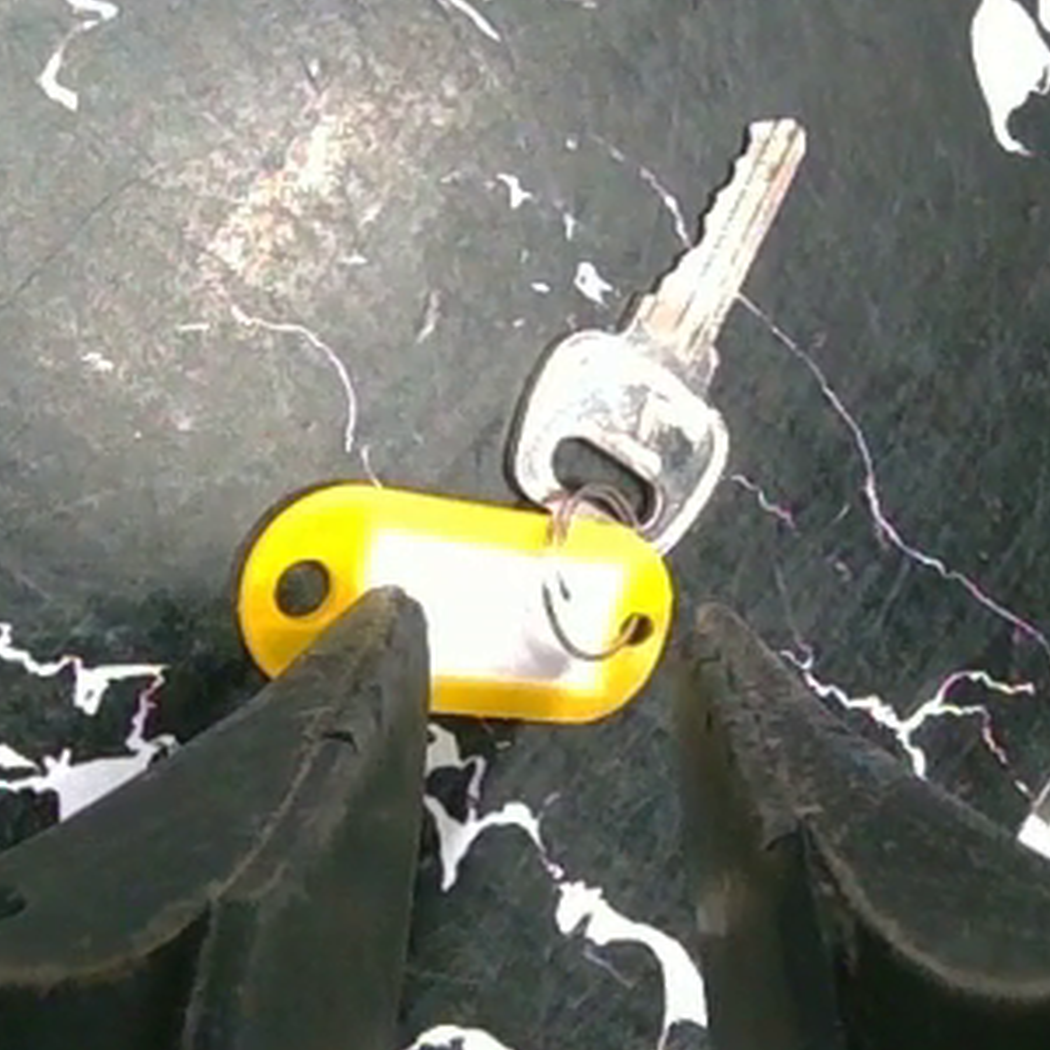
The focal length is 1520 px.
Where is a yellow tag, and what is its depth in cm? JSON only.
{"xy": [547, 607], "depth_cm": 15.6}
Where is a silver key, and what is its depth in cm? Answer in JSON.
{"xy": [621, 386], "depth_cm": 16.5}
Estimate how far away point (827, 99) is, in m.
0.178
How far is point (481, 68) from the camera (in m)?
0.154
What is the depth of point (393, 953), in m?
0.133
